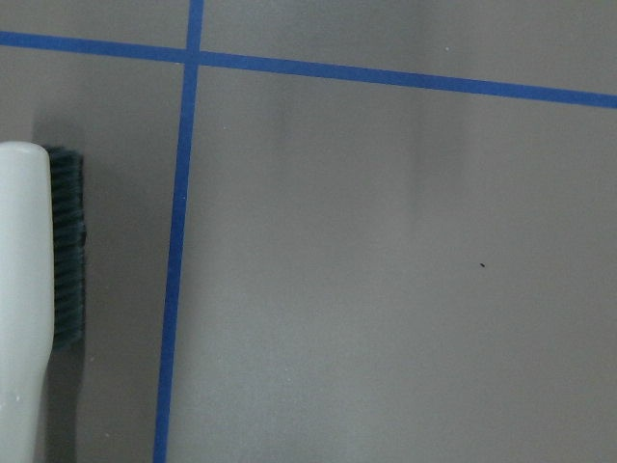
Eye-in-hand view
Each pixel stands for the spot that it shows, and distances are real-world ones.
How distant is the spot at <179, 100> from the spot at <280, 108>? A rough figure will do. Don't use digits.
Three inches.
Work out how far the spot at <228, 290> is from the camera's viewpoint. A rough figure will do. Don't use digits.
Thirteen inches.
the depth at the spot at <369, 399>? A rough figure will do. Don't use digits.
Fourteen inches.
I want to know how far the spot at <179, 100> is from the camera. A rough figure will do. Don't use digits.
Thirteen inches.
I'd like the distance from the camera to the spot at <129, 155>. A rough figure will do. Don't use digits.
Thirteen inches.
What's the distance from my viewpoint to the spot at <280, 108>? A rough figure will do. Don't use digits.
Thirteen inches.
